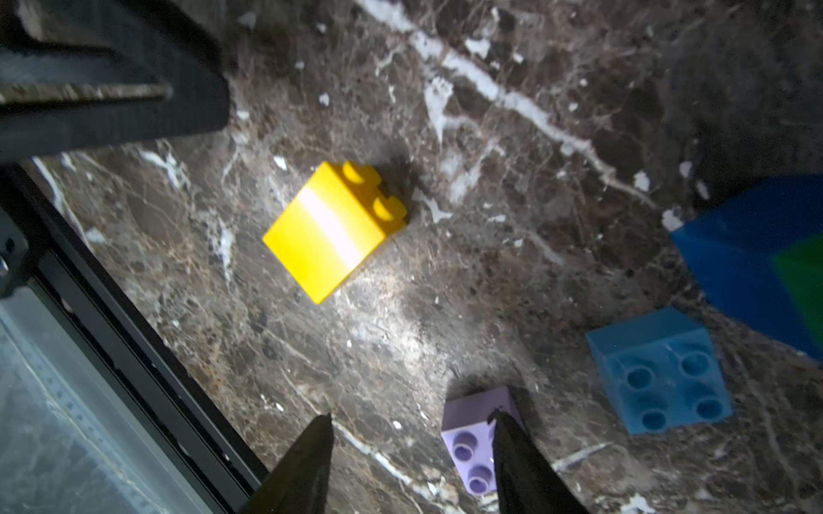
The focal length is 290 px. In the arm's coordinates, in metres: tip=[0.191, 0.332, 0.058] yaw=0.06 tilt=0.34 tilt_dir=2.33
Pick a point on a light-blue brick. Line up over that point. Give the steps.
Light-blue brick: at (658, 366)
Going straight down, the gripper lands at: (431, 356)
Gap right in the picture ≈ 0.082 m
Gap up in the picture ≈ 0.017 m (measured parallel to the ground, though from here the point appears below the landing spot)
Picture right, in the arm's axes = (cos(yaw), sin(yaw)) = (cos(0.06), sin(0.06)) = (0.998, 0.060)
Picture up, in the arm's axes = (-sin(yaw), cos(yaw)) = (-0.060, 0.998)
Move = gap right × picture right + gap up × picture up = 0.082 × (0.998, 0.060) + 0.017 × (-0.060, 0.998) = (0.081, 0.022) m
Target = tip + move = (0.191, 0.332) + (0.081, 0.022) = (0.272, 0.354) m
Length of the move = √(0.081² + 0.022²) = 0.084 m
Lined up to begin with (within 0.02 m)? 0.084 ≥ 0.02, so no
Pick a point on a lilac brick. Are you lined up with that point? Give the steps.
Lilac brick: at (467, 434)
Going straight down, the gripper lands at: (431, 356)
Gap right in the picture ≈ 0.019 m
Gap up in the picture ≈ -0.022 m
Picture right, in the arm's axes = (cos(yaw), sin(yaw)) = (cos(0.06), sin(0.06)) = (0.998, 0.060)
Picture up, in the arm's axes = (-sin(yaw), cos(yaw)) = (-0.060, 0.998)
Move = gap right × picture right + gap up × picture up = 0.019 × (0.998, 0.060) + (-0.022) × (-0.060, 0.998) = (0.020, -0.021) m
Target = tip + move = (0.191, 0.332) + (0.020, -0.021) = (0.211, 0.311) m
Length of the move = √(0.020² + (-0.021)²) = 0.029 m
Lined up (within 0.02 m)? 0.029 ≥ 0.02, so no
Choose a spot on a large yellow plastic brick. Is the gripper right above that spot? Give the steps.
Large yellow plastic brick: at (338, 218)
Going straight down, the gripper lands at: (431, 356)
Gap right in the picture ≈ -0.028 m
Gap up in the picture ≈ 0.063 m
Picture right, in the arm's axes = (cos(yaw), sin(yaw)) = (cos(0.06), sin(0.06)) = (0.998, 0.060)
Picture up, in the arm's axes = (-sin(yaw), cos(yaw)) = (-0.060, 0.998)
Move = gap right × picture right + gap up × picture up = -0.028 × (0.998, 0.060) + 0.063 × (-0.060, 0.998) = (-0.032, 0.061) m
Target = tip + move = (0.191, 0.332) + (-0.032, 0.061) = (0.159, 0.393) m
Length of the move = √((-0.032)² + 0.061²) = 0.069 m
Lined up (within 0.02 m)? 0.069 ≥ 0.02, so no
